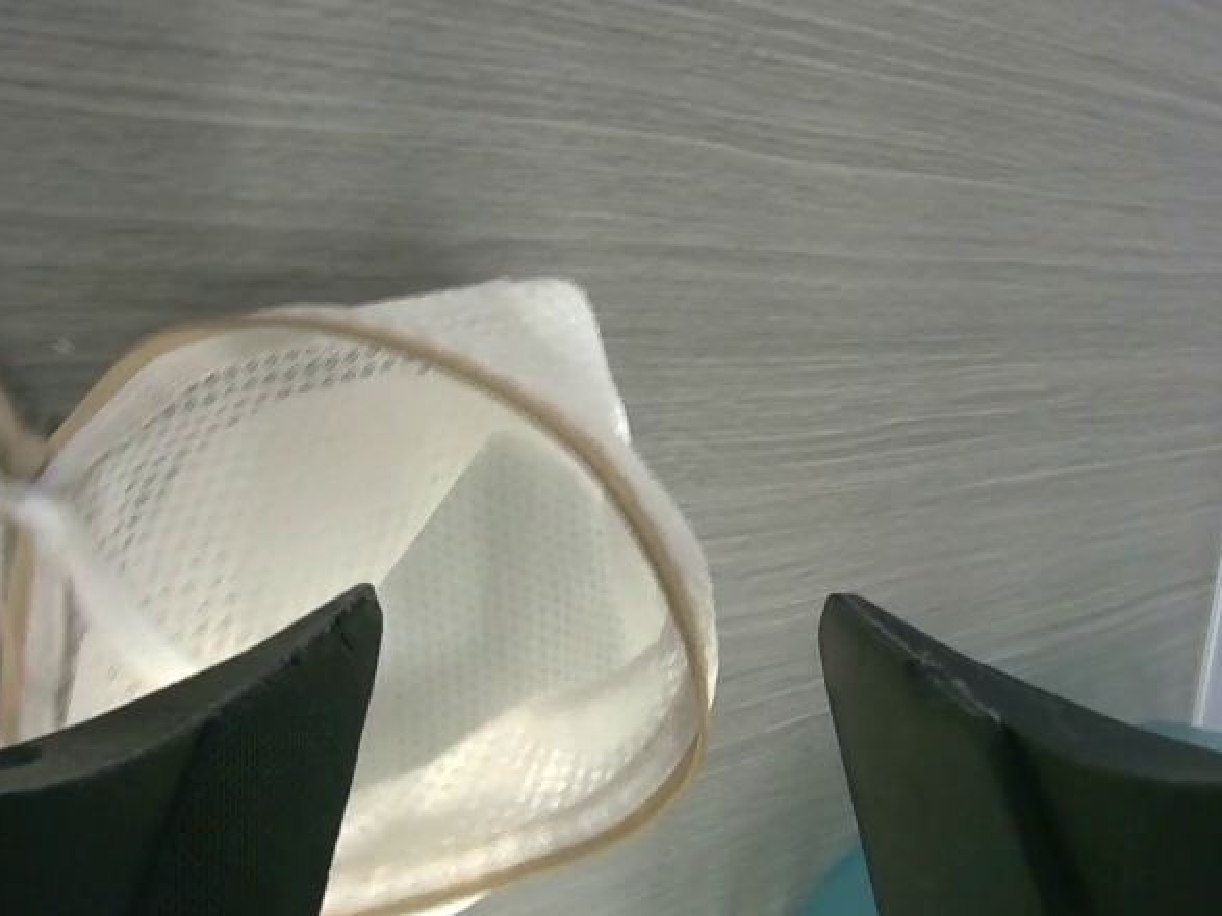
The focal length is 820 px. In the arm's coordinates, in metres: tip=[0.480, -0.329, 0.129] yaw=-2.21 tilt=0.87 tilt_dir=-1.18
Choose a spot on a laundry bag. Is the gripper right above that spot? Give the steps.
Laundry bag: pixel (427, 448)
Spot straight below the gripper: (422, 516)
Gap right in the picture ≈ -0.015 m
Gap up in the picture ≈ 0.025 m
Picture right, in the arm's axes = (cos(yaw), sin(yaw)) = (cos(-2.21), sin(-2.21)) = (-0.597, -0.803)
Picture up, in the arm's axes = (-sin(yaw), cos(yaw)) = (0.803, -0.597)
Move = gap right * picture right + gap up * picture up = -0.015 * (-0.597, -0.803) + 0.025 * (0.803, -0.597) = (0.029, -0.003) m
New position = tip + move = (0.480, -0.329) + (0.029, -0.003) = (0.509, -0.332) m
Distance to move = sqrt(0.029^2 + (-0.003)^2) = 0.029 m
Lined up (within 0.02 m)? 0.029 >= 0.02, so no
